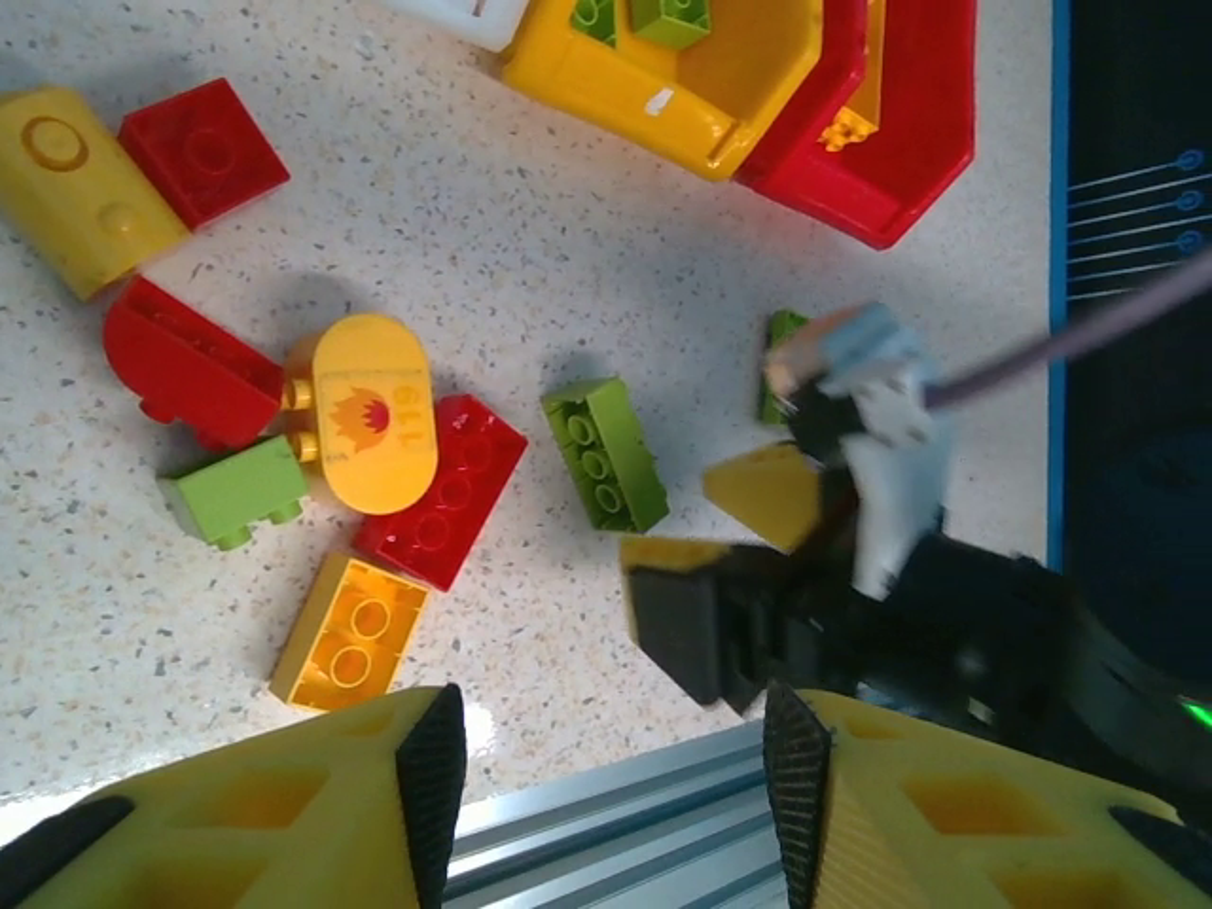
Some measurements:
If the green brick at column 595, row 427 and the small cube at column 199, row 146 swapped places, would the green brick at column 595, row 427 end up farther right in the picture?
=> no
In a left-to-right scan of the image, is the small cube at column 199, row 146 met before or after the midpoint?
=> before
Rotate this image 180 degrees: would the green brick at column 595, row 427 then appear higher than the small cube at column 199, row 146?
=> yes
